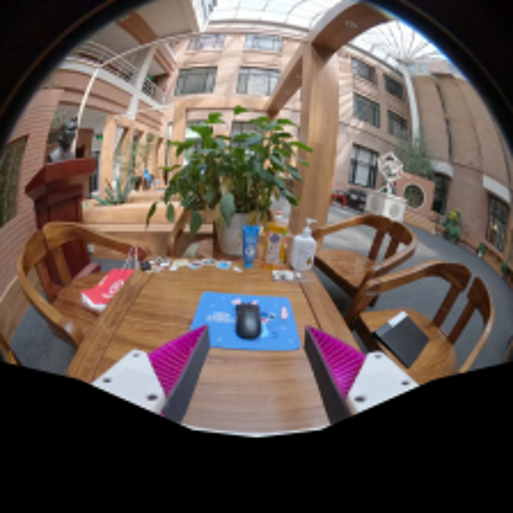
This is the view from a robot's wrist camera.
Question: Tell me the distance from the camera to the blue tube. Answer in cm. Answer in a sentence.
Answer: The camera is separated from the blue tube by 70.2 cm.

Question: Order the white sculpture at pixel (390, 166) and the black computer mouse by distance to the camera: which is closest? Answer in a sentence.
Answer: Of the black computer mouse and the white sculpture at pixel (390, 166), the one nearer the lens is the black computer mouse.

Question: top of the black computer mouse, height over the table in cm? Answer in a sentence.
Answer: The top of the black computer mouse is 4.5 cm above the table.

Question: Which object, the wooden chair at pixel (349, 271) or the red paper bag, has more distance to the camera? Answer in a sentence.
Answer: Out of the wooden chair at pixel (349, 271) and the red paper bag, the one further from the camera is the wooden chair.

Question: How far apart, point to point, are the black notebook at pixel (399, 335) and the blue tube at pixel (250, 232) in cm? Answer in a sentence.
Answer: A straight line from the black notebook at pixel (399, 335) to the blue tube at pixel (250, 232) would be 74.2 cm long.

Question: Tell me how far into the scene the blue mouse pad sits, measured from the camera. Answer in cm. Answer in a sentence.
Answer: Along the camera's viewing axis, the blue mouse pad is 50.8 cm out.

